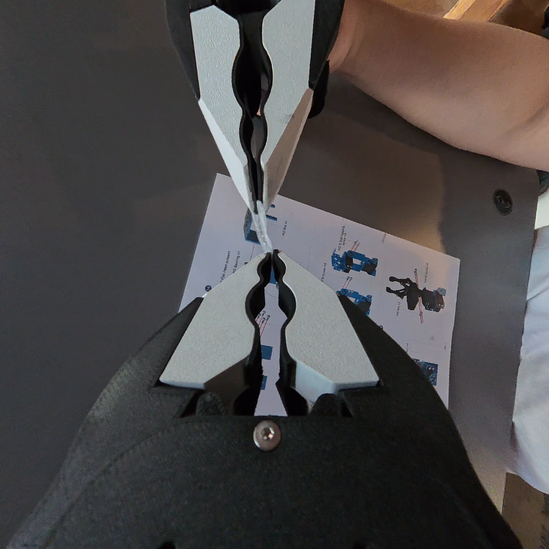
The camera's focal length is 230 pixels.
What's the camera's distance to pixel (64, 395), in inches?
6.2 inches

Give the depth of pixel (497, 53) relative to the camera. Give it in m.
0.208 metres

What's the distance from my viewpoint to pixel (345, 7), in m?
0.181 metres

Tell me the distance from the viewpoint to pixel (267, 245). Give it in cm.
14.1 centimetres

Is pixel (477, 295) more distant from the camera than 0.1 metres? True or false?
true

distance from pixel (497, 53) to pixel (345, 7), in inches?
5.9 inches

